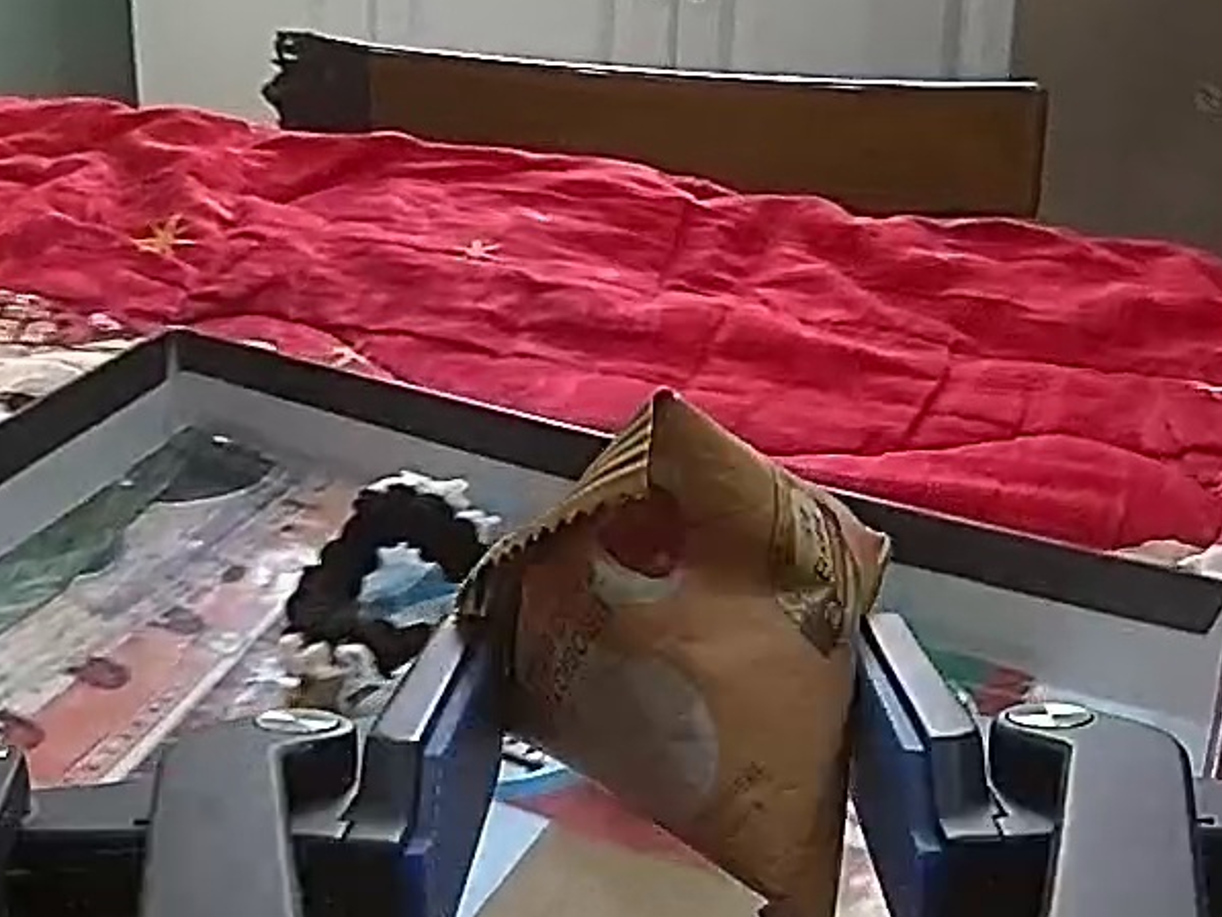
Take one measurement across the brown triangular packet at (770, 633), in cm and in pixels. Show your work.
True size: about 3.2 cm
Edges: (610, 791), (873, 533)
Apparent size = sqrt((873 - 610)^2 + (791 - 533)^2) = 368 px
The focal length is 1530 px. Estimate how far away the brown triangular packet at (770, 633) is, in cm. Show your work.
Depth = focal length * true size / apparent size = 1530 * 3.2 / 368 = 13.3 cm
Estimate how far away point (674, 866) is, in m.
0.300
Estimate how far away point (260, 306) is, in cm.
56.4
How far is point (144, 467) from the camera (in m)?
0.435
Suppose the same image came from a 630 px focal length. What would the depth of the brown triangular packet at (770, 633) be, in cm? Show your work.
Depth = focal length * true size / apparent size = 630 * 3.2 / 368 = 5.5 cm
